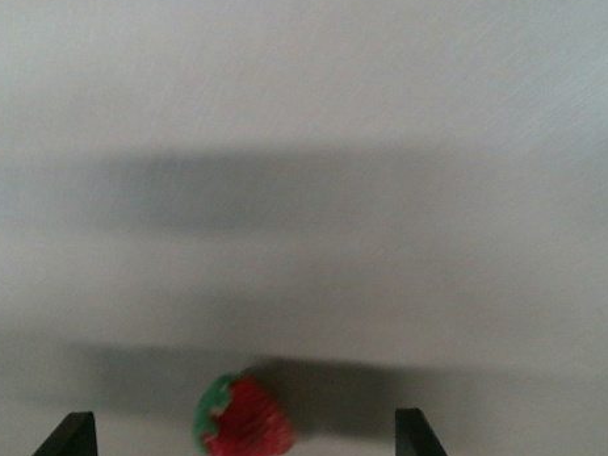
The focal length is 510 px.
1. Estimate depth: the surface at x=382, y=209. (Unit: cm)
18 cm
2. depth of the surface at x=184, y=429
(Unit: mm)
213 mm
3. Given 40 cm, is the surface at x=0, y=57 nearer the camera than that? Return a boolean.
true
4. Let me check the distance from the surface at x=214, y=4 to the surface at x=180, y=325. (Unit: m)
0.12 m
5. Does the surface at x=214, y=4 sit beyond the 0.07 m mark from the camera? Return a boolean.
true
